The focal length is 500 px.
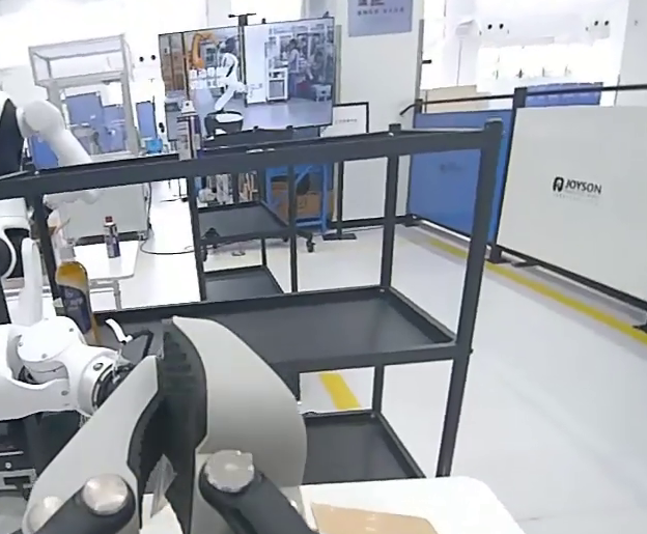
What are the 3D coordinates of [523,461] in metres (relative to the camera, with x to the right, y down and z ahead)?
(0.639, 0.647, 1.731)

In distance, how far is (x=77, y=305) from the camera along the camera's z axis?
804 millimetres

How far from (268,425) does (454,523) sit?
699 millimetres

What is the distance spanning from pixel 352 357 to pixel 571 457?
1.301 meters

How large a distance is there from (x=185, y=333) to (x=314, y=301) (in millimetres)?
967

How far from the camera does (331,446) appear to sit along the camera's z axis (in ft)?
3.495

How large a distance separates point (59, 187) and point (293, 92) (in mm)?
2736

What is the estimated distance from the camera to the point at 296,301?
1.061m

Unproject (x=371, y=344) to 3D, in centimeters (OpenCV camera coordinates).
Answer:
(8.0, 14.5, 88.1)

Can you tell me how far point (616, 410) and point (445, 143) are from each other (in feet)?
5.658

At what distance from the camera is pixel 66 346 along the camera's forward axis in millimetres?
497

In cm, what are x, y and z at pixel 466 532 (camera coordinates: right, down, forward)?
(18.9, 35.5, 67.6)

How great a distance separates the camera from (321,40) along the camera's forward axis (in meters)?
3.238

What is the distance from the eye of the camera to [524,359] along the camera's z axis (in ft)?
8.038

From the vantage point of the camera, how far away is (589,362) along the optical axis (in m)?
2.457

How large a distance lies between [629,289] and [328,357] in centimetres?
245.1

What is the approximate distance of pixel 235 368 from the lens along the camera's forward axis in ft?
0.324

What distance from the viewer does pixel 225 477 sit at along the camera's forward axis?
0.078 metres
